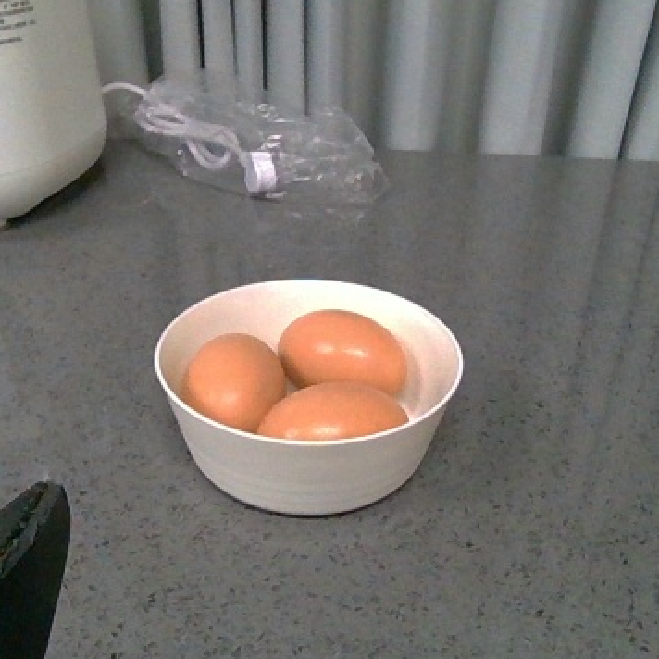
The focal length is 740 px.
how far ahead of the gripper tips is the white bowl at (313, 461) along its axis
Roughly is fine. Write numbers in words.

twelve centimetres

